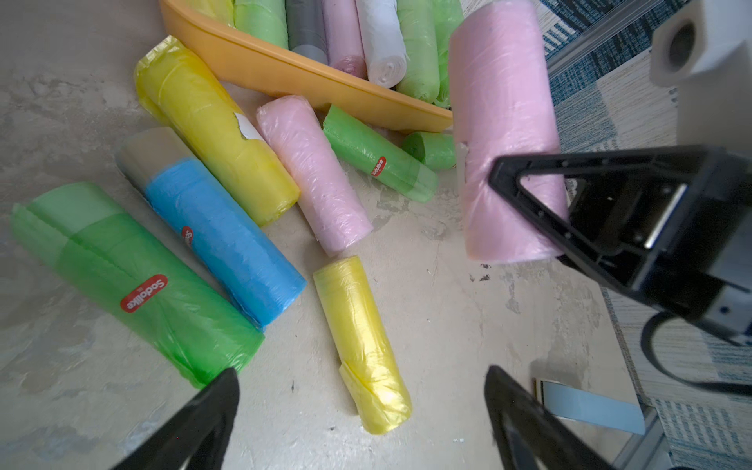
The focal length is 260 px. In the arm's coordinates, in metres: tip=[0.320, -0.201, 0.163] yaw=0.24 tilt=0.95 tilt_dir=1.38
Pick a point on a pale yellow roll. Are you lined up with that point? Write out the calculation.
Pale yellow roll: at (184, 96)
Going straight down, the gripper lands at: (274, 354)
Gap right in the image ≈ -0.093 m
Gap up in the image ≈ 0.163 m
Image right, in the arm's axes = (cos(yaw), sin(yaw)) = (cos(0.24), sin(0.24)) = (0.971, 0.238)
Image up, in the arm's axes = (-sin(yaw), cos(yaw)) = (-0.238, 0.971)
Move = gap right * image right + gap up * image up = -0.093 * (0.971, 0.238) + 0.163 * (-0.238, 0.971) = (-0.129, 0.136) m
New position = tip + move = (0.320, -0.201) + (-0.129, 0.136) = (0.191, -0.065) m
Distance to move = sqrt((-0.129)^2 + 0.136^2) = 0.187 m
Lined up (within 0.02 m)? 0.187 >= 0.02, so no
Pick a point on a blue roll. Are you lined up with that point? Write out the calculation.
Blue roll: at (184, 193)
Going straight down, the gripper lands at: (274, 354)
Gap right in the image ≈ -0.079 m
Gap up in the image ≈ 0.094 m
Image right, in the arm's axes = (cos(yaw), sin(yaw)) = (cos(0.24), sin(0.24)) = (0.971, 0.238)
Image up, in the arm's axes = (-sin(yaw), cos(yaw)) = (-0.238, 0.971)
Move = gap right * image right + gap up * image up = -0.079 * (0.971, 0.238) + 0.094 * (-0.238, 0.971) = (-0.099, 0.072) m
New position = tip + move = (0.320, -0.201) + (-0.099, 0.072) = (0.221, -0.129) m
Distance to move = sqrt((-0.099)^2 + 0.072^2) = 0.122 m
Lined up (within 0.02 m)? 0.122 >= 0.02, so no
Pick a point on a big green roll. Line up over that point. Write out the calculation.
Big green roll: at (74, 227)
Going straight down, the gripper lands at: (274, 354)
Gap right in the image ≈ -0.123 m
Gap up in the image ≈ 0.064 m
Image right, in the arm's axes = (cos(yaw), sin(yaw)) = (cos(0.24), sin(0.24)) = (0.971, 0.238)
Image up, in the arm's axes = (-sin(yaw), cos(yaw)) = (-0.238, 0.971)
Move = gap right * image right + gap up * image up = -0.123 * (0.971, 0.238) + 0.064 * (-0.238, 0.971) = (-0.135, 0.033) m
New position = tip + move = (0.320, -0.201) + (-0.135, 0.033) = (0.185, -0.168) m
Distance to move = sqrt((-0.135)^2 + 0.033^2) = 0.139 m
Lined up before moving (within 0.02 m)? 0.139 >= 0.02, so no
